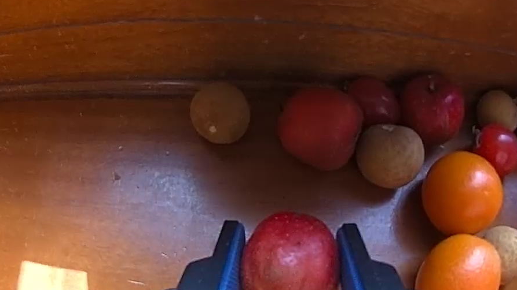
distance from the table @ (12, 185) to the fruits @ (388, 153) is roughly 0.164 meters
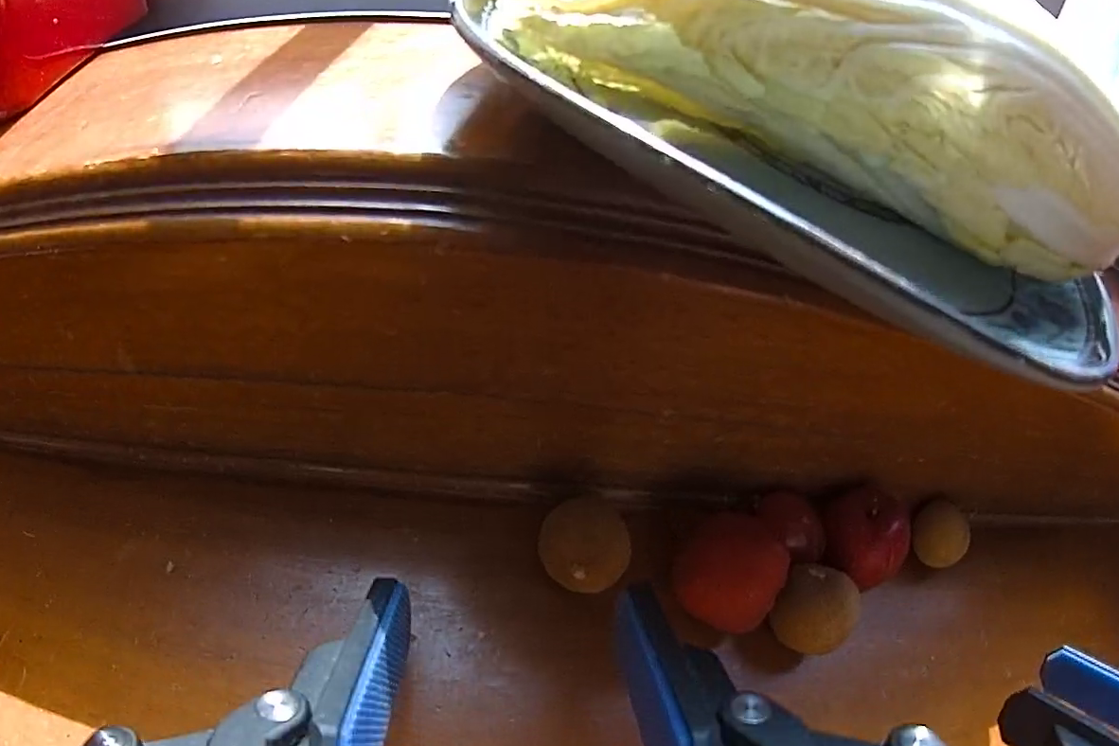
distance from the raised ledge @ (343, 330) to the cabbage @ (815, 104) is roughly 0.100 meters
